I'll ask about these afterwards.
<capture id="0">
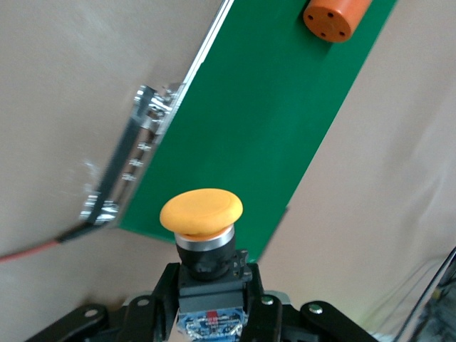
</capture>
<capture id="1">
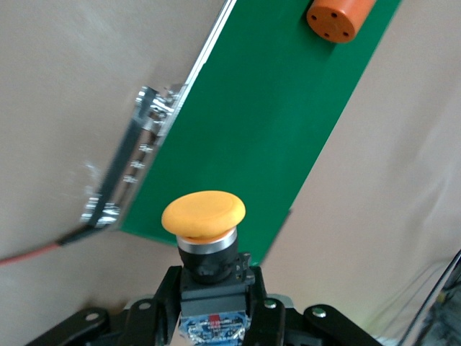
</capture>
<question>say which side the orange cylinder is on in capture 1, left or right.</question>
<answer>Right.</answer>
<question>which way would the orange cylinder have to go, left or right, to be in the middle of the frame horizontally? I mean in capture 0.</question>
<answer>Left.</answer>
